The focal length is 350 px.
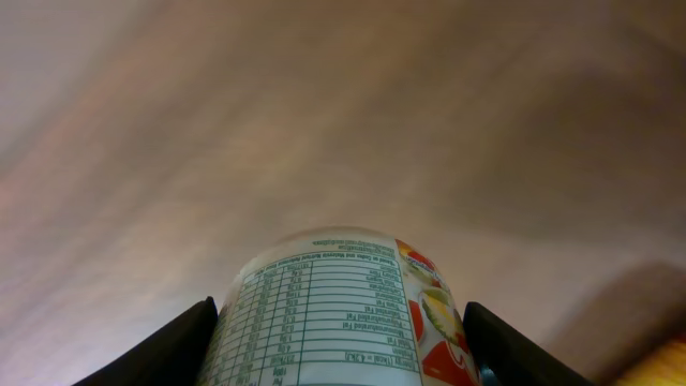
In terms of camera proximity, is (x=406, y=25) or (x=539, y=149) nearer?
(x=539, y=149)

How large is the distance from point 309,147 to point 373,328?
7.67 inches

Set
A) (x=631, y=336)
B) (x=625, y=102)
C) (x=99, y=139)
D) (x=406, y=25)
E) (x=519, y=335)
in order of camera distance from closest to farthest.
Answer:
(x=519, y=335) < (x=631, y=336) < (x=625, y=102) < (x=406, y=25) < (x=99, y=139)

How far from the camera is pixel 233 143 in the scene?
264 millimetres

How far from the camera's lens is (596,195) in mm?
207

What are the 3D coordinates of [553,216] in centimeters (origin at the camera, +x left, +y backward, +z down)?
(-13.0, -21.0, 1.5)

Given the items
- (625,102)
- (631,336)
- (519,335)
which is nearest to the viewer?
(519,335)

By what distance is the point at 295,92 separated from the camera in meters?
0.261

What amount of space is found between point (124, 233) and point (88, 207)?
0.141ft

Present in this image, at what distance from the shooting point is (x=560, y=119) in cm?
21.9

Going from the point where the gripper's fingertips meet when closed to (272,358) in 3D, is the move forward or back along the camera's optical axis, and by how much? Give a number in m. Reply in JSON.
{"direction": "back", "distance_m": 0.031}

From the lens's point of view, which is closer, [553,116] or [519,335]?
[519,335]

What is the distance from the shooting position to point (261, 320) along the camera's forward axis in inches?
2.82

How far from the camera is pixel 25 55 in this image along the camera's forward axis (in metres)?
0.285

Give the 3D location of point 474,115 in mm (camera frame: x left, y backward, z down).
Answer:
(-90, -231, -51)

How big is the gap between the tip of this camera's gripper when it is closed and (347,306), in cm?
2.8

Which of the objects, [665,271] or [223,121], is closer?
[665,271]

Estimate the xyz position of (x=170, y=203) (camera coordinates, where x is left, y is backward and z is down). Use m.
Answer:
(0.129, -0.265, 0.009)

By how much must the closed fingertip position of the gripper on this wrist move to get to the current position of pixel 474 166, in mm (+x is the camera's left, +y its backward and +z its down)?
(-87, -130, -51)

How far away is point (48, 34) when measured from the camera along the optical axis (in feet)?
0.932

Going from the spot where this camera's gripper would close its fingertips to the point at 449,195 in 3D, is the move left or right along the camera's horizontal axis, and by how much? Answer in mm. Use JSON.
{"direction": "right", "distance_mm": 71}

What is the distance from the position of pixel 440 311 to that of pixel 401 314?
12 millimetres

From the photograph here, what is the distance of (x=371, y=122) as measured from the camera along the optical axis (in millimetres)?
245

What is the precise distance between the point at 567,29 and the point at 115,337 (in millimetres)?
384

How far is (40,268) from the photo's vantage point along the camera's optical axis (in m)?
0.278

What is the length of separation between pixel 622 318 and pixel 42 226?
16.45 inches

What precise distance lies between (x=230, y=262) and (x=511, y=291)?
18.5cm
